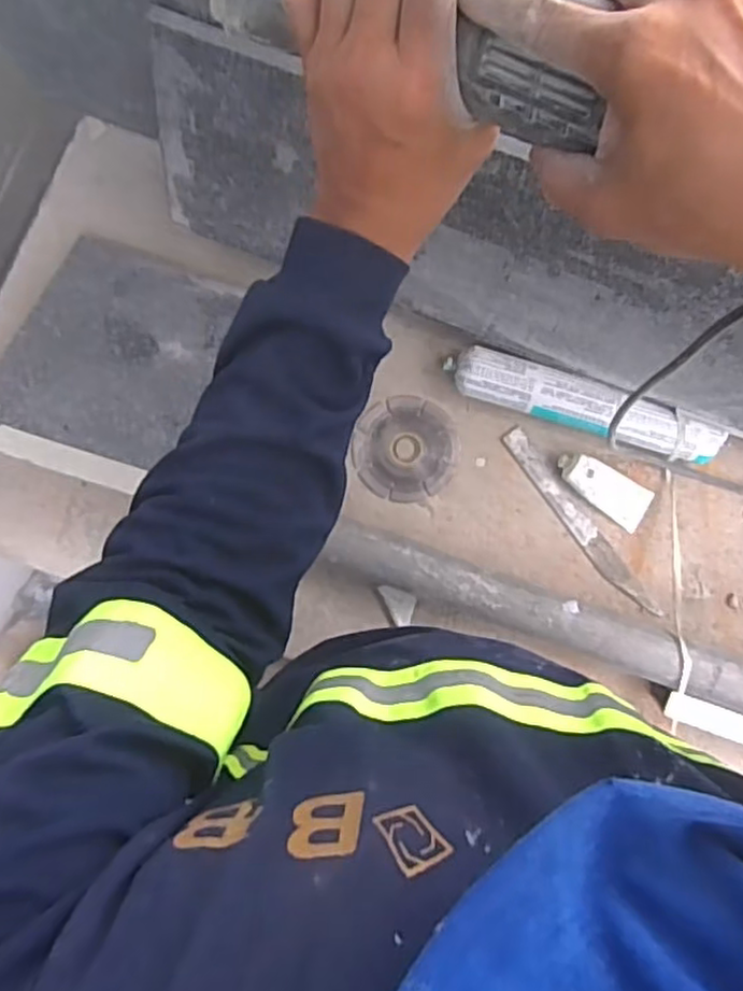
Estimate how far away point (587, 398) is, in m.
0.679
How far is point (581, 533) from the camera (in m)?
0.705
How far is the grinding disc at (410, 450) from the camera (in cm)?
71.5
